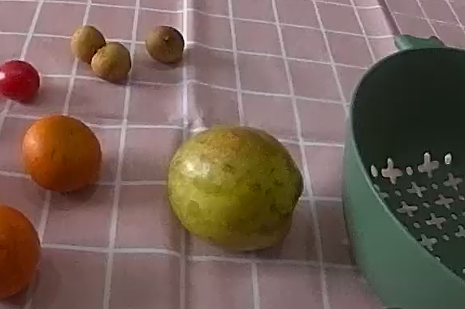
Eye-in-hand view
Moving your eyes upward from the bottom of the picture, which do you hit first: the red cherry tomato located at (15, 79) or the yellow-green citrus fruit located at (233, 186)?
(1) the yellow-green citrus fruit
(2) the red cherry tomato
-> (1) the yellow-green citrus fruit
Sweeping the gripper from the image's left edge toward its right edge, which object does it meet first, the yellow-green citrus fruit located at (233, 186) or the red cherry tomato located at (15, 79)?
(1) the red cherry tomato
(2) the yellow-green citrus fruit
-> (1) the red cherry tomato
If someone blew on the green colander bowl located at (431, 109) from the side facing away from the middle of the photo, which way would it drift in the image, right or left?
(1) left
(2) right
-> (1) left
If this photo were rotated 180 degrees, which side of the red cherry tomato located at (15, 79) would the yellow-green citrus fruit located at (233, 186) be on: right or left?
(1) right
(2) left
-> (2) left
